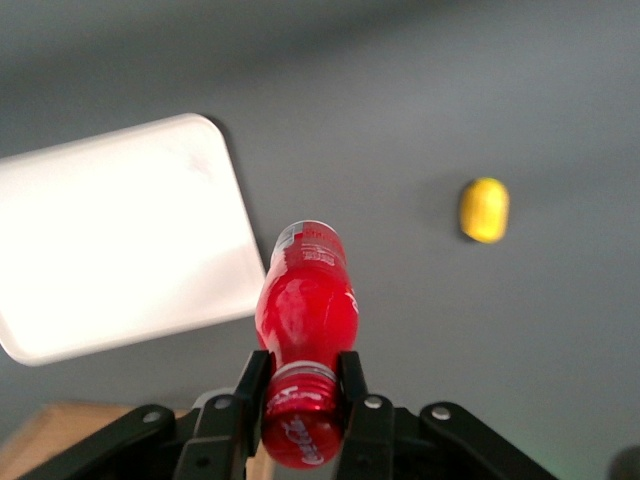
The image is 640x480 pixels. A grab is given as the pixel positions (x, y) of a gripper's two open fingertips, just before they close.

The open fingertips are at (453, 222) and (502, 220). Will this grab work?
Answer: Yes

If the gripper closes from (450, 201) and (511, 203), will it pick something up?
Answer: Yes

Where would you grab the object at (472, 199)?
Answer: [[471, 241], [488, 173]]

